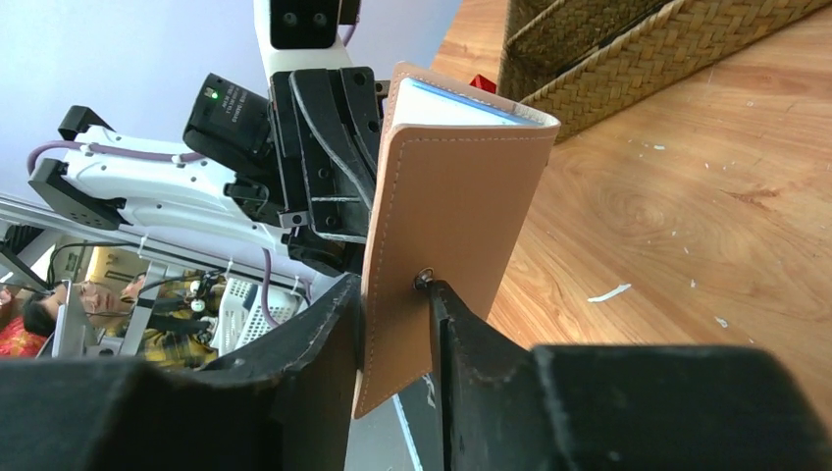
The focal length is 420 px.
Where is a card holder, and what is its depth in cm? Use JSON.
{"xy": [460, 172], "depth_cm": 12.4}
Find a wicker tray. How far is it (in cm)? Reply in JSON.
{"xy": [567, 39], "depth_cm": 37.1}
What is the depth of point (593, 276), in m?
0.301
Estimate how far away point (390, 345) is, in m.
0.140
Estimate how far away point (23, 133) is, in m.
0.670
